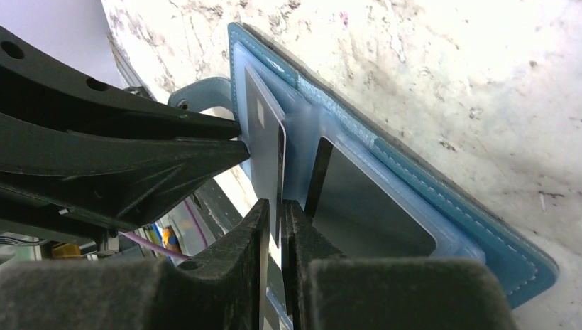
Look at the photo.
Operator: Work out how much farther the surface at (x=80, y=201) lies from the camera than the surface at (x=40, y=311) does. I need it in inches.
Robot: 4.4 in
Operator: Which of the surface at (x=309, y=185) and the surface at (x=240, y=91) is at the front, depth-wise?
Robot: The surface at (x=309, y=185)
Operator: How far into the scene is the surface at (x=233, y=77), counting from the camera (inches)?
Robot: 6.7 in
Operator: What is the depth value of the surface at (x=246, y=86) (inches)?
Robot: 6.3 in
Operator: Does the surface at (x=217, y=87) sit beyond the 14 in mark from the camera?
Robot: No
